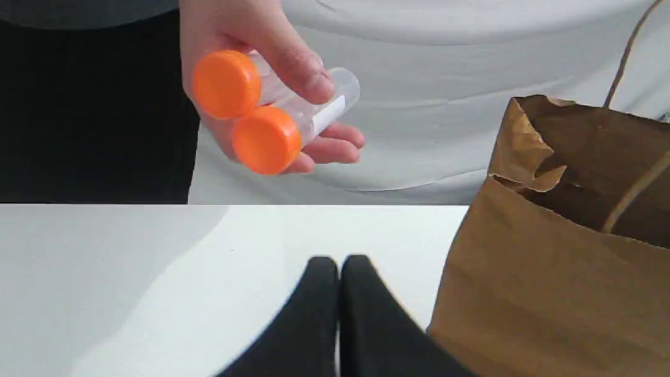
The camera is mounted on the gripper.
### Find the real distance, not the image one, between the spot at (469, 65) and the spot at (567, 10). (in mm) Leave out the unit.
239

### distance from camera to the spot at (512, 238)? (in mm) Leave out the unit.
302

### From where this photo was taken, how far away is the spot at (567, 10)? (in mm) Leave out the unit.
1230

